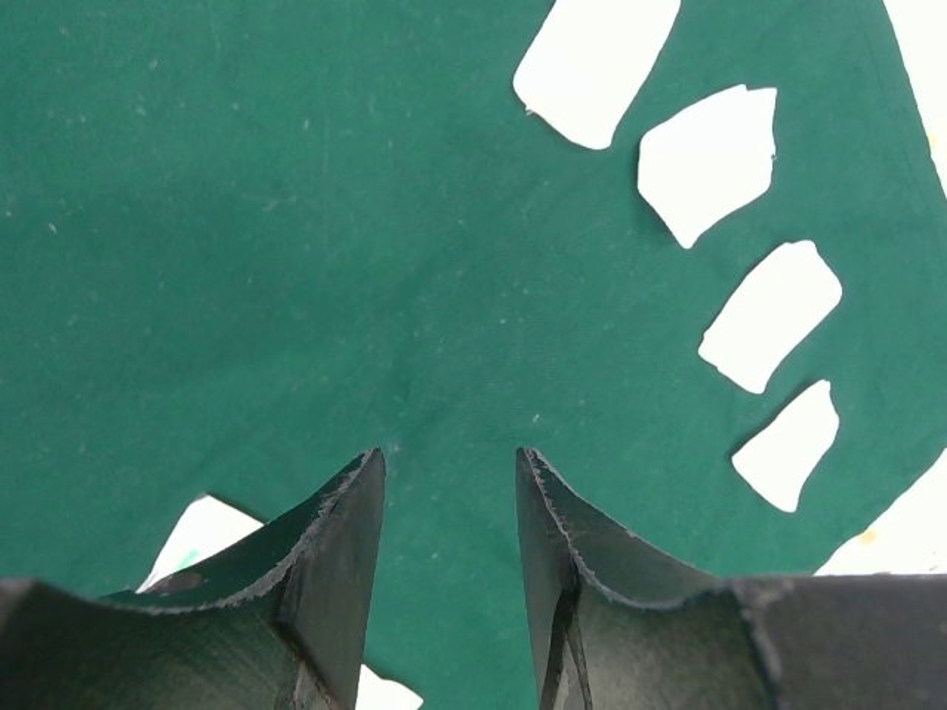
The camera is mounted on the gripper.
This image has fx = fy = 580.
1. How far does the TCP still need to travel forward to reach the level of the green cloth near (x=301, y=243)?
9.6 cm.
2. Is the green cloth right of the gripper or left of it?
Left.
